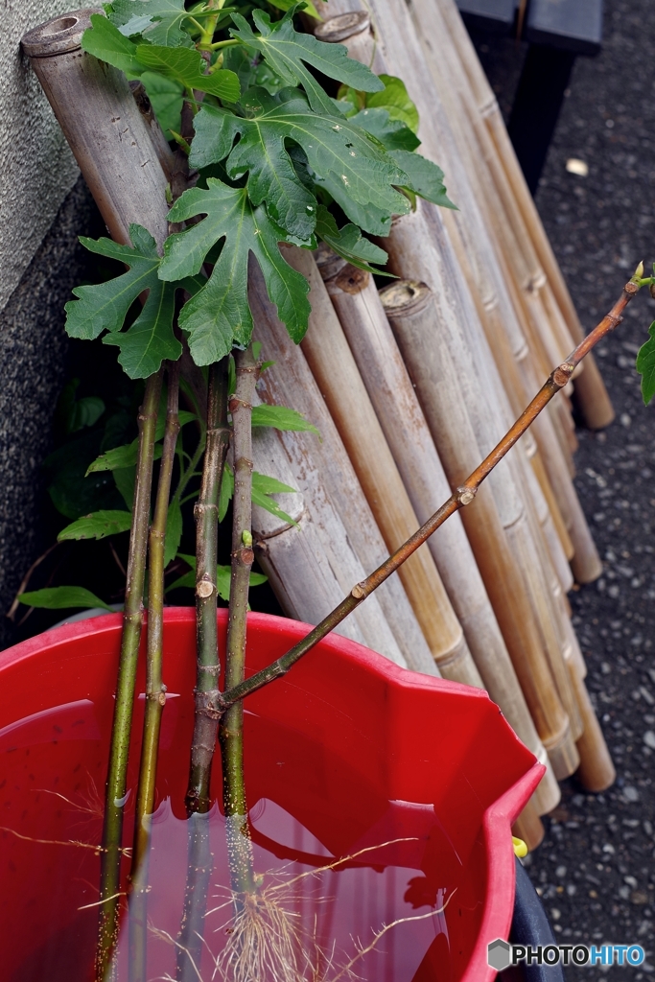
The depth of the brown branch at pixel (443,514) is 789 millimeters.
In camera coordinates, the green stem at pixel (238,629) has a depth of 844 millimeters.
From the camera, pixel (441,377) is more distant than pixel (98,74) by 222 millimeters.
